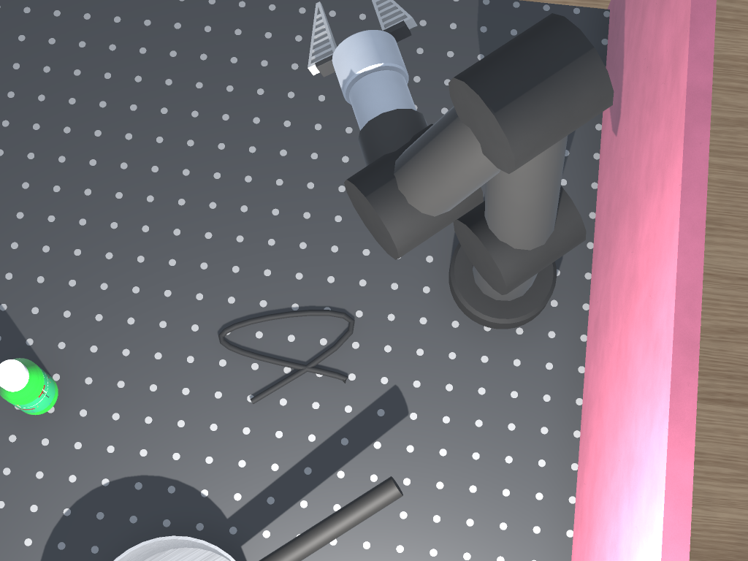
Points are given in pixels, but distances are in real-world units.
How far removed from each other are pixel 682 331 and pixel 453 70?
1.994 feet

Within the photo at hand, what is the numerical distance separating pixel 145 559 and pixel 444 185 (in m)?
0.53

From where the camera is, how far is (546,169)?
1101 mm

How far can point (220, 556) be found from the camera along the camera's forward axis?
54.66 inches

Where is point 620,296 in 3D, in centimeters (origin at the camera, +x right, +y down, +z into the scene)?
(23.0, 1.5, 126.3)

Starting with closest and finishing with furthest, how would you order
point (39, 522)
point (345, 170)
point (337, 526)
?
point (337, 526) < point (39, 522) < point (345, 170)

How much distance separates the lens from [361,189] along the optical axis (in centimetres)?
118.6

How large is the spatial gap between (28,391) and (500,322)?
1.601 feet

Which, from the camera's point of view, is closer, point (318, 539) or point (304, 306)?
point (318, 539)

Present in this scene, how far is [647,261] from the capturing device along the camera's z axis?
1.14m

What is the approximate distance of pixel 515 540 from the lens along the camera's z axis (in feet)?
4.59

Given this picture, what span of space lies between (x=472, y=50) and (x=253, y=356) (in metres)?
0.43

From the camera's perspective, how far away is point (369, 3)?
1.55 meters

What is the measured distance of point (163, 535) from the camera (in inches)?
55.01

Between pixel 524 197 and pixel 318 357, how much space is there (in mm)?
381

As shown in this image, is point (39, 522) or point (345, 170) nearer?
point (39, 522)

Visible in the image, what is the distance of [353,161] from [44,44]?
37.7cm

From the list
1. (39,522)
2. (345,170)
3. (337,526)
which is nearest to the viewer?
(337,526)

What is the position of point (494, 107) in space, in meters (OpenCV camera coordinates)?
(0.088, -0.127, 0.994)

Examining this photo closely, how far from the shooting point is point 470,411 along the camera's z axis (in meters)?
1.43

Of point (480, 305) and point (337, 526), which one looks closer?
point (337, 526)

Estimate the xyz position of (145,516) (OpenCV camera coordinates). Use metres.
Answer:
(-0.236, 0.244, 1.402)

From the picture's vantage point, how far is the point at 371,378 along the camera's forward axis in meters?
1.44
